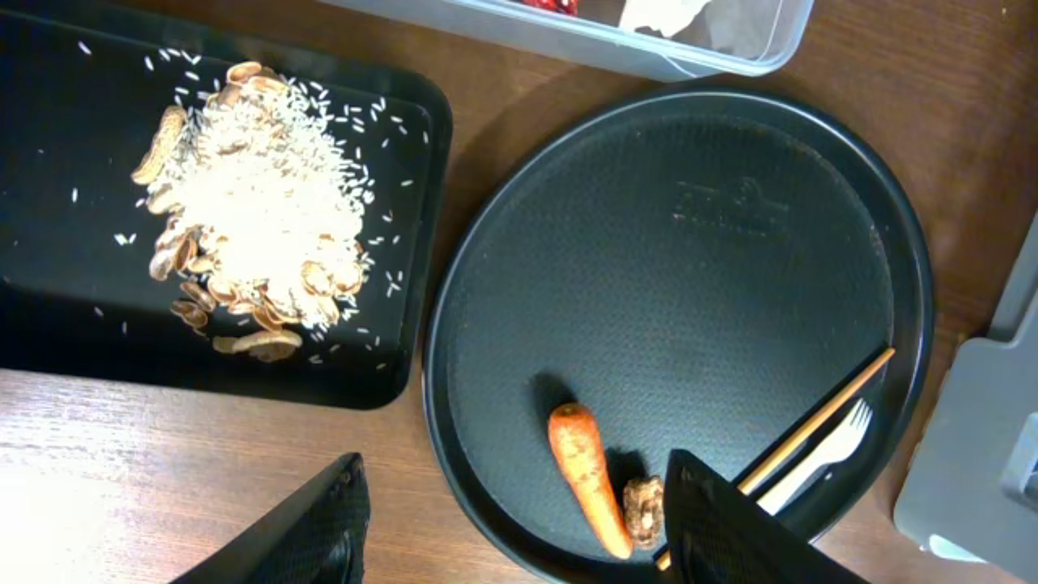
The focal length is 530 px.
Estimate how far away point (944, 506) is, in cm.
39.2
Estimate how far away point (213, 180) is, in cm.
28.5
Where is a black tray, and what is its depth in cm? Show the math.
Position in the image: (85, 99)
Edge pixels: (188, 387), (230, 35)
Size in the image = √((230 - 188)² + (387 - 35)²) = 354 px
Real size ≈ 19.3 cm
Depth = focal length × real size / size in the image = 530 × 19.3 / 354 = 28.9 cm
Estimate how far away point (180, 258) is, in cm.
29.4
